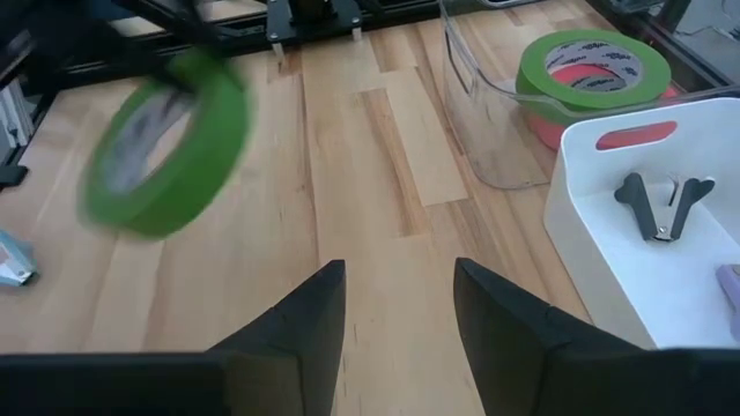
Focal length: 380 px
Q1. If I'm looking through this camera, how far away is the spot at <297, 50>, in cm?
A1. Roughly 49.8 centimeters

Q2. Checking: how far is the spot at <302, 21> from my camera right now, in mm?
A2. Roughly 494 millimeters

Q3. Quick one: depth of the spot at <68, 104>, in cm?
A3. Roughly 48.0 centimeters

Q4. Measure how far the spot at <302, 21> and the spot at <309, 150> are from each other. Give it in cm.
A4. Roughly 22.3 centimeters

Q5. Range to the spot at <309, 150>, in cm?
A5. Roughly 38.1 centimeters

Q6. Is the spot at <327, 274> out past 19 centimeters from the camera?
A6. No

